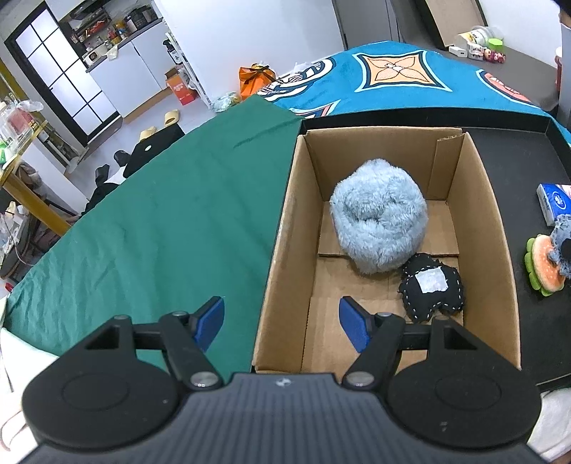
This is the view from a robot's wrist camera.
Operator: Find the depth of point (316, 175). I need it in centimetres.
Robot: Depth: 25.4 cm.
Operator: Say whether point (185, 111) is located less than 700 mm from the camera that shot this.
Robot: Nope.
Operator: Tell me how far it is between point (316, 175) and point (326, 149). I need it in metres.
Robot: About 0.033 m, straight-line.
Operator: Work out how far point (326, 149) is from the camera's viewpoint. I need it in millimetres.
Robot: Maybe 227 mm.
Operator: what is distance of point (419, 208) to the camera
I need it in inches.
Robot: It's roughly 6.9 in from the lens.
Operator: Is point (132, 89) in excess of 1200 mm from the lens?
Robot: Yep.
